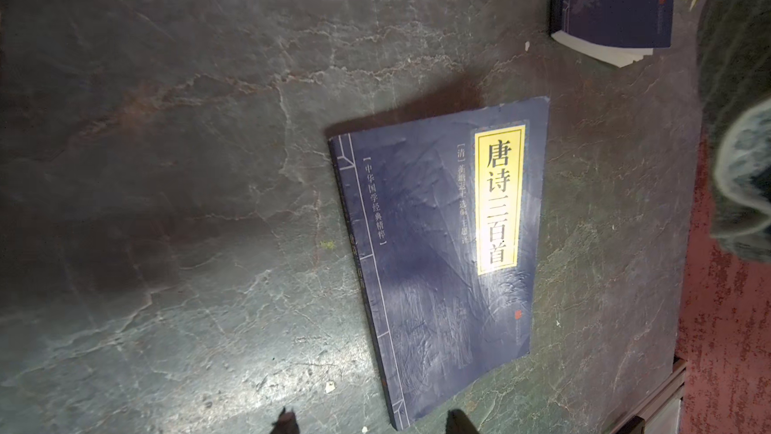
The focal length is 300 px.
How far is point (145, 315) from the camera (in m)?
0.134
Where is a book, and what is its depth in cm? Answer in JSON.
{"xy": [439, 180], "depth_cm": 18.8}
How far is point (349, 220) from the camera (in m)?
0.172
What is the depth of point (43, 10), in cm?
10.8
